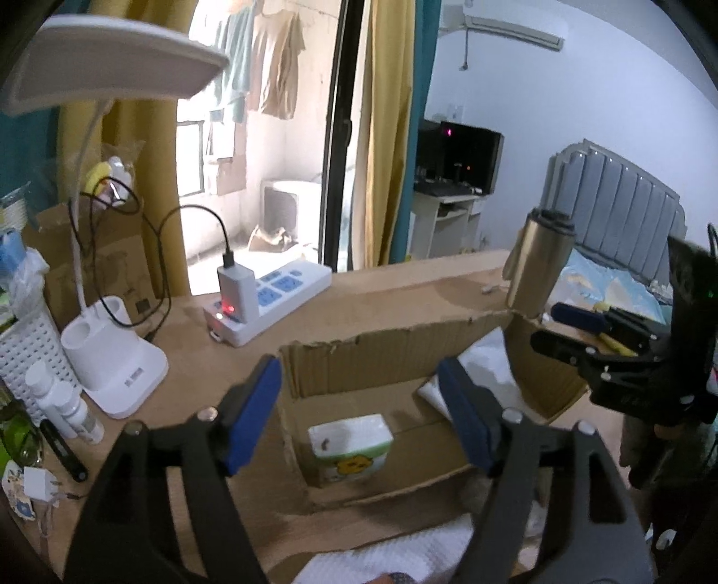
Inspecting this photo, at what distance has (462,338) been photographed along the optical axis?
0.263 m

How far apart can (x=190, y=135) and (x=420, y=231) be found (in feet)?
6.128

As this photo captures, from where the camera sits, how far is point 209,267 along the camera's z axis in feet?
6.493

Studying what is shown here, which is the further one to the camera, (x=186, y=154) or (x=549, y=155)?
(x=186, y=154)

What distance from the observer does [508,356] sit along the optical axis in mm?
290

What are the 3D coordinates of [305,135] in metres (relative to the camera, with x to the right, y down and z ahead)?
(-0.318, -0.948, 1.484)

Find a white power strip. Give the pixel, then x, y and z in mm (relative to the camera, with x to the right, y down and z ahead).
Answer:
(269, 297), at (-110, 9, 335)

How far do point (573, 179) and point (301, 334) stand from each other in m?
2.188

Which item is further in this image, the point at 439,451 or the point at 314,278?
the point at 314,278

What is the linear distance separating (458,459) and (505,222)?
2.130m

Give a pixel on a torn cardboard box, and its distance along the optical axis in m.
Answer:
(395,355), 0.244 m

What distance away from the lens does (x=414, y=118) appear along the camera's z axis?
3.013 feet

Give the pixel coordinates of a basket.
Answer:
(32, 346)

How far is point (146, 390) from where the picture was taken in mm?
199

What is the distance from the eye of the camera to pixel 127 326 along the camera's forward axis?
0.212 meters

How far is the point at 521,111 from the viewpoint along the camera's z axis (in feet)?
4.771

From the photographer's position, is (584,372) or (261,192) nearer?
(584,372)

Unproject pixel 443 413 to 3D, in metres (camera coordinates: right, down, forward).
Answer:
(0.078, 0.111, 0.223)

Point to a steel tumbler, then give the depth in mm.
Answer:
(539, 265), 342 mm

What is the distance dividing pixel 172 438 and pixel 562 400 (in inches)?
12.27

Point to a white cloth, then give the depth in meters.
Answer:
(489, 360), 0.258 meters

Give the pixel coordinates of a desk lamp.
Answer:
[117,364]

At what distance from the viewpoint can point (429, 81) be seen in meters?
1.261
